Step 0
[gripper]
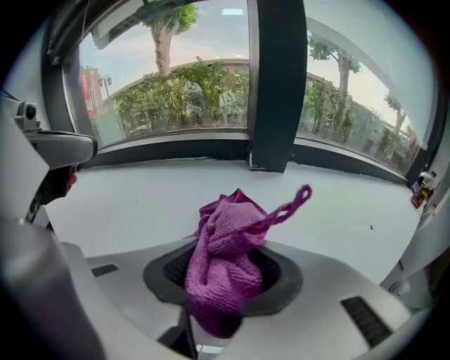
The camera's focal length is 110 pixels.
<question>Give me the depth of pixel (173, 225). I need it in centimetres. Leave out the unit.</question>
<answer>13.1</answer>
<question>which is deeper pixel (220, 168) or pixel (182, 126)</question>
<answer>pixel (182, 126)</answer>
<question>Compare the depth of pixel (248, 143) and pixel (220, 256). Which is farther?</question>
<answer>pixel (248, 143)</answer>
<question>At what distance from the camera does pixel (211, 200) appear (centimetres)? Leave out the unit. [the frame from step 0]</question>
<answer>16.4</answer>
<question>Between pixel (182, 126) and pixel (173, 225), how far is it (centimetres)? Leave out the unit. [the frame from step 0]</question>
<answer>28.7</answer>
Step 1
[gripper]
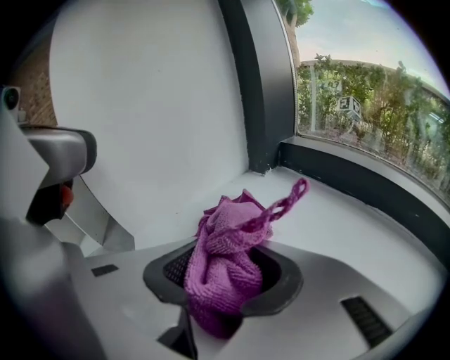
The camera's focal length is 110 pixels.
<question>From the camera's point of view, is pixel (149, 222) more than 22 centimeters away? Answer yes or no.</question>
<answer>no</answer>
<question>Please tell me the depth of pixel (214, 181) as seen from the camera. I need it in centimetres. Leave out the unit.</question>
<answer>18.4</answer>
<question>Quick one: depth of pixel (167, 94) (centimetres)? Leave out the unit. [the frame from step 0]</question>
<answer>23.1</answer>
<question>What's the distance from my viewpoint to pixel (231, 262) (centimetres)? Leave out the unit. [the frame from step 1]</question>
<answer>7.0</answer>
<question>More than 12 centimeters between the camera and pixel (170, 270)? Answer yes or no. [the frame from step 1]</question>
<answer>no</answer>
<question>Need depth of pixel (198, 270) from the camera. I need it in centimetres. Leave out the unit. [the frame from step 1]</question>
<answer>6.2</answer>
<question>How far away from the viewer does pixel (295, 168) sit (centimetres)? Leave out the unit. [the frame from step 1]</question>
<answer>17.8</answer>
